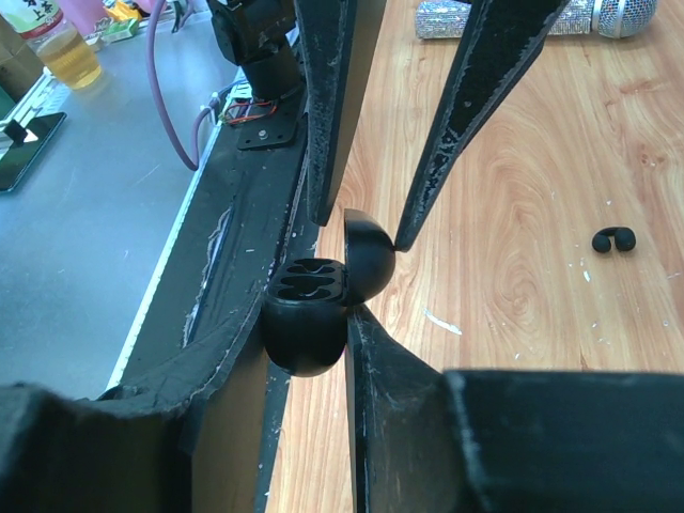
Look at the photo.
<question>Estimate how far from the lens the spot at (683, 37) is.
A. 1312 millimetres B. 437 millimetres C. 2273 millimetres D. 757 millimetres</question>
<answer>B. 437 millimetres</answer>
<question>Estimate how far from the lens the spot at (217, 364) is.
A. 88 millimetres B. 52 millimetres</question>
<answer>A. 88 millimetres</answer>
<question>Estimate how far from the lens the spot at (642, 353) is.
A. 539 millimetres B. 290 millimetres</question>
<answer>B. 290 millimetres</answer>
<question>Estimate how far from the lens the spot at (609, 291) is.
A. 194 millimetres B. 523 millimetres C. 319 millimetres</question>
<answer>C. 319 millimetres</answer>
